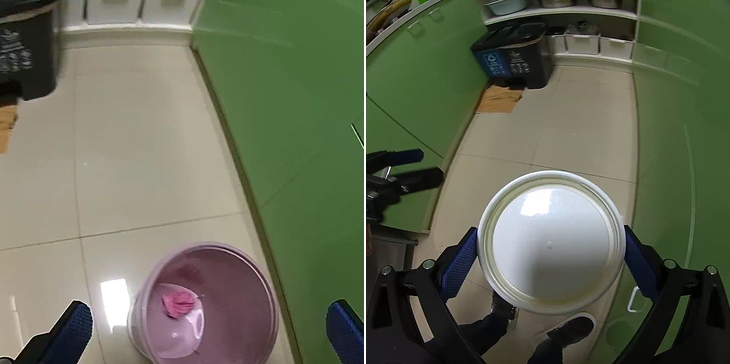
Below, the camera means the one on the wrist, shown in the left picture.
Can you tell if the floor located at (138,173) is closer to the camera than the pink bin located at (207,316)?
No
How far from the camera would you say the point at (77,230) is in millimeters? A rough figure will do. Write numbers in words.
Six hundred fifty-nine millimetres
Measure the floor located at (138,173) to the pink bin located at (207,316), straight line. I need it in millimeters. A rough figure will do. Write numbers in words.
Four hundred twenty-one millimetres
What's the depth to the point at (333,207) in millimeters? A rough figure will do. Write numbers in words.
Four hundred sixty-seven millimetres
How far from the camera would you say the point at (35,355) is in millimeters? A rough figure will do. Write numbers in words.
Sixty-seven millimetres
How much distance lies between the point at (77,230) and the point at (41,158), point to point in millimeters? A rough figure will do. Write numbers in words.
Two hundred forty-three millimetres
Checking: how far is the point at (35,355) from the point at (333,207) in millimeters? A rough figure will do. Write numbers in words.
Five hundred seventeen millimetres
